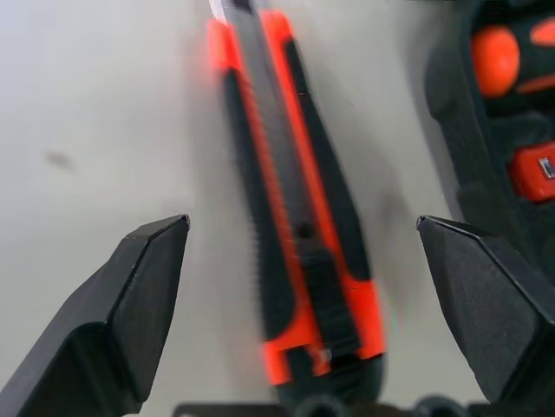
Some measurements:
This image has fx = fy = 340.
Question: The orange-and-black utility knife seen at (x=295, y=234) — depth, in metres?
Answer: 0.100 m

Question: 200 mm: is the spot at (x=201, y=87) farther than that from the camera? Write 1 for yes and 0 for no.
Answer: 0

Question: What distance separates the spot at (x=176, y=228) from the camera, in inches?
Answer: 3.6 in

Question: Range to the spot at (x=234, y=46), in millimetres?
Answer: 106 mm

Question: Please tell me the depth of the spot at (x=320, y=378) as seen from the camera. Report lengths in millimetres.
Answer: 95 mm

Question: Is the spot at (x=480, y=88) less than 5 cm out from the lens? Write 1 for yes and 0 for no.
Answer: 0

